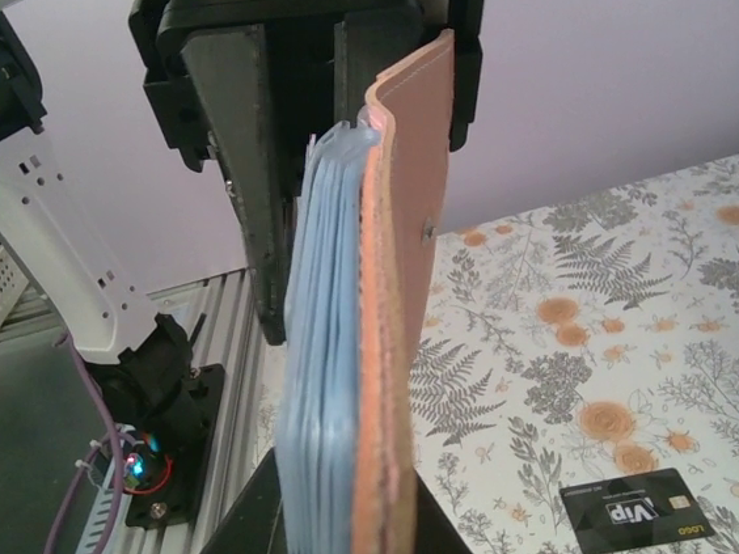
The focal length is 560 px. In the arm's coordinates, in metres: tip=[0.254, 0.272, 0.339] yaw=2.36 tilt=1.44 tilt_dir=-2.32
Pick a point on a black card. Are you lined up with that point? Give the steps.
Black card: pixel (632, 512)
Where the gripper would land, going straight down: below the picture
Offset right in the picture: about 0.122 m
Offset up in the picture: about 0.181 m
Picture right, in the arm's axes = (cos(yaw), sin(yaw)) = (cos(2.36), sin(2.36)) = (-0.710, 0.704)
Picture up, in the arm's axes = (-sin(yaw), cos(yaw)) = (-0.704, -0.710)
Move = offset right * picture right + offset up * picture up = 0.122 * (-0.710, 0.704) + 0.181 * (-0.704, -0.710) = (-0.214, -0.043) m
Goal = tip + move = (0.254, 0.272) + (-0.214, -0.043) = (0.040, 0.229) m
Length of the move = sqrt((-0.214)^2 + (-0.043)^2) = 0.218 m
Lined up (within 0.02 m)? 0.218 >= 0.02, so no
